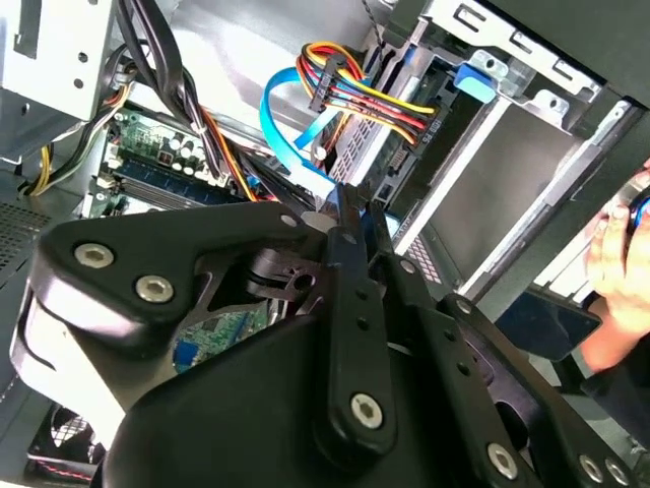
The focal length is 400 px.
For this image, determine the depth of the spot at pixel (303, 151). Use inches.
11.5 inches.
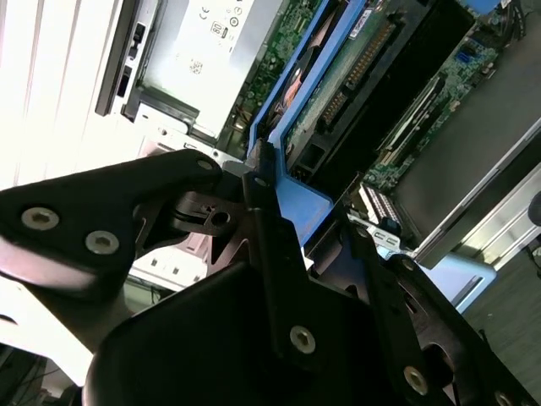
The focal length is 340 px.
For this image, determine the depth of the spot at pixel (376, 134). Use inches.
5.0 inches.
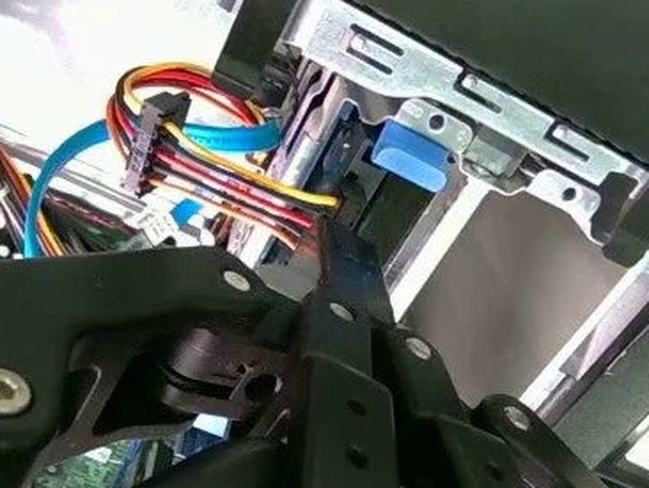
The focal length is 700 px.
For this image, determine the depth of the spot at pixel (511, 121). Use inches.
5.8 inches.
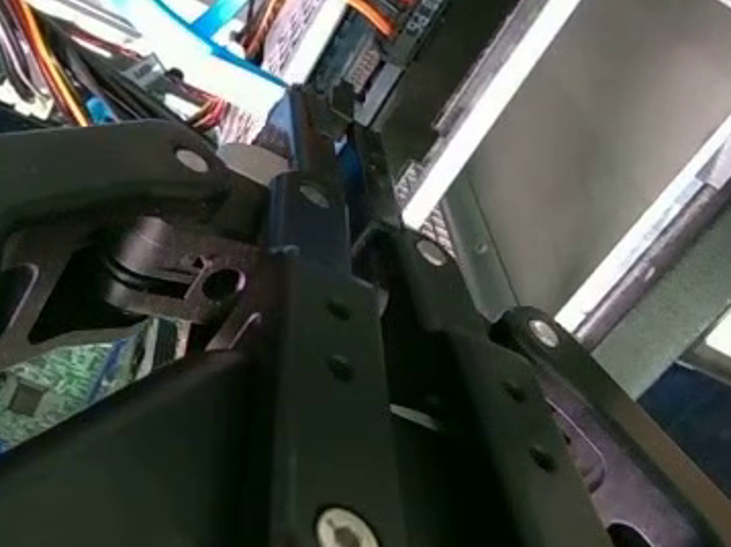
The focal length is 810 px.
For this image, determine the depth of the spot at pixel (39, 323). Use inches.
3.8 inches.
